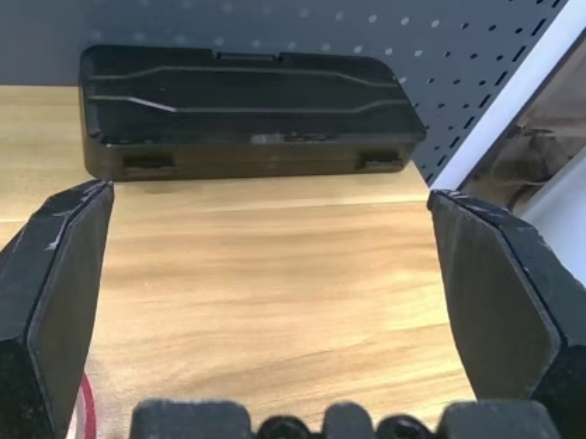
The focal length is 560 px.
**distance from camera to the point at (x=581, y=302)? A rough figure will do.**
around 0.09 m

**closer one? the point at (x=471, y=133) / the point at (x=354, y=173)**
the point at (x=354, y=173)

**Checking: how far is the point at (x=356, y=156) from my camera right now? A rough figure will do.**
around 0.35 m

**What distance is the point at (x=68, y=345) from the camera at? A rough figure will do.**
around 0.09 m

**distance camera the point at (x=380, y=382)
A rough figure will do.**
around 0.29 m

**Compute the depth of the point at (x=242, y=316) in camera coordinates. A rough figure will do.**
around 0.28 m

